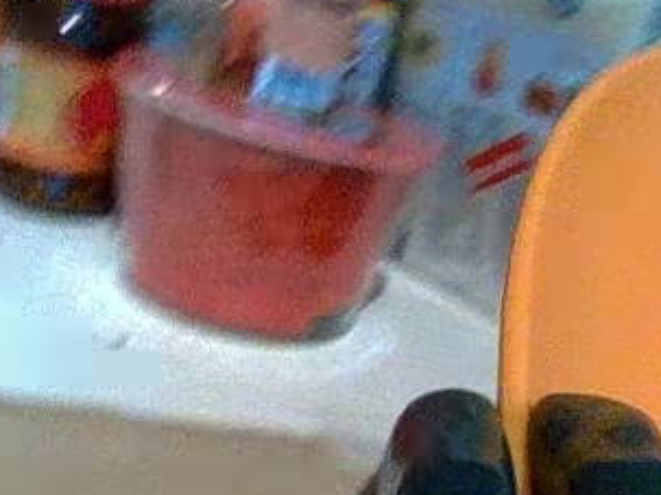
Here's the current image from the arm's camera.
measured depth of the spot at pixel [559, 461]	7.9 centimeters.
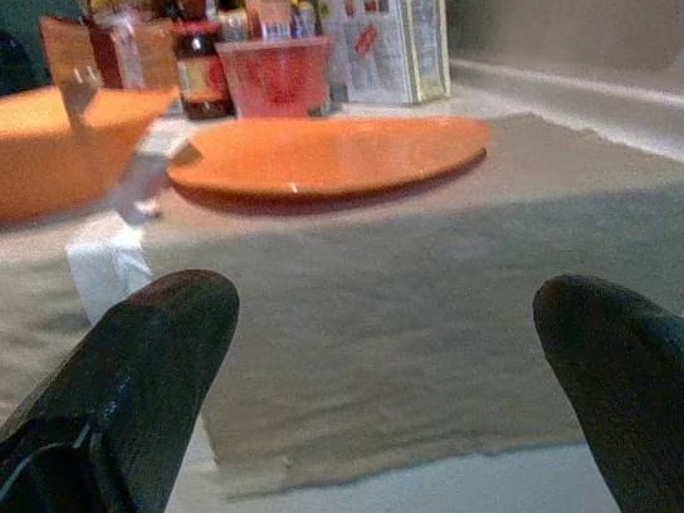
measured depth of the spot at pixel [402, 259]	28.9 centimeters.
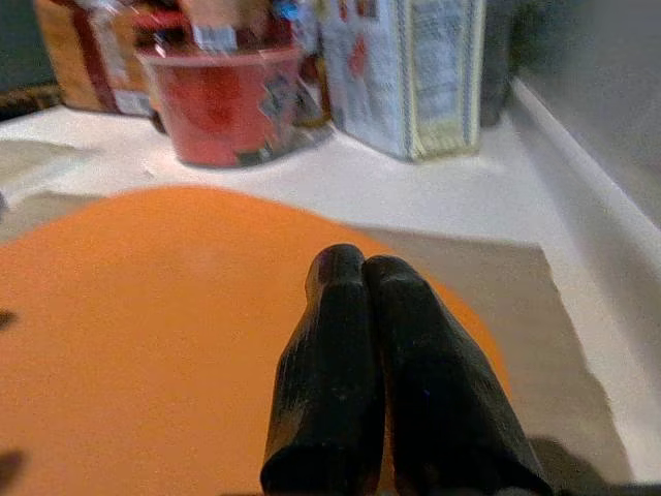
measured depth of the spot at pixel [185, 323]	15.8 centimeters.
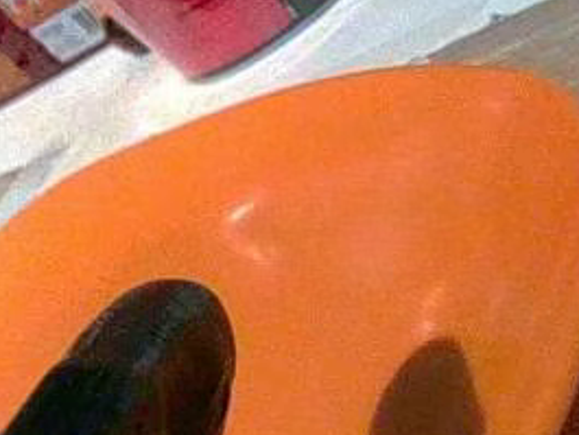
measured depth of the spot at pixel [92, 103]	43.6 centimeters.
